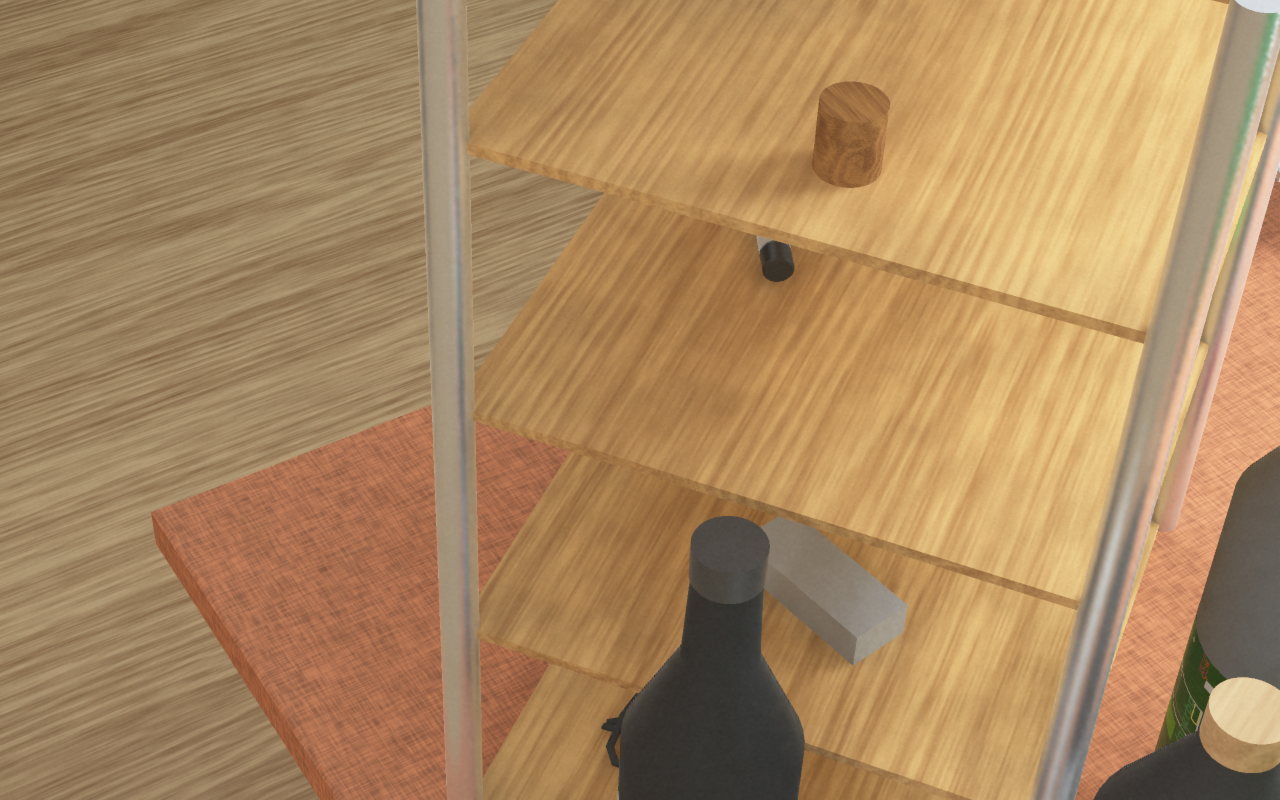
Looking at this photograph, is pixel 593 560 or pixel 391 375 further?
pixel 391 375

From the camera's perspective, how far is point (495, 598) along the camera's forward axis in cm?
102.9

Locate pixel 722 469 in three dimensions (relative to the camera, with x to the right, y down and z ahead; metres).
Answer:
(0.033, 0.028, 0.901)

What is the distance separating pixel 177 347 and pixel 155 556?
30.3 centimetres

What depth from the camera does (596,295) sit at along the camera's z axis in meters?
0.98

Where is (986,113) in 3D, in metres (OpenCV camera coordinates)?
(0.133, -0.110, 0.855)

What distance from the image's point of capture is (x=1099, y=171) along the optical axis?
830mm

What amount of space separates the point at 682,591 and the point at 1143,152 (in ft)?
1.04

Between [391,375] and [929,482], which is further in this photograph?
[391,375]

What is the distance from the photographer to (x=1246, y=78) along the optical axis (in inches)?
26.65

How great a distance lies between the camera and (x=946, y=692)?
39.24 inches

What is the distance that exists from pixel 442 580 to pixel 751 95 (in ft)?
0.89

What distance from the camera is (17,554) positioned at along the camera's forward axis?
212.2 cm

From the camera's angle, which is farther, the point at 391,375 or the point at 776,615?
the point at 391,375

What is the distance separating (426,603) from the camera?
1.22 meters

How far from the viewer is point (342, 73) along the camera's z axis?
273.0 centimetres

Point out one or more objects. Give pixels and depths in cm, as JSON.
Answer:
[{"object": "cylinder", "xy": [850, 134], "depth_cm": 80.1}]

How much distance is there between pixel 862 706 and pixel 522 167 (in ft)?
1.02
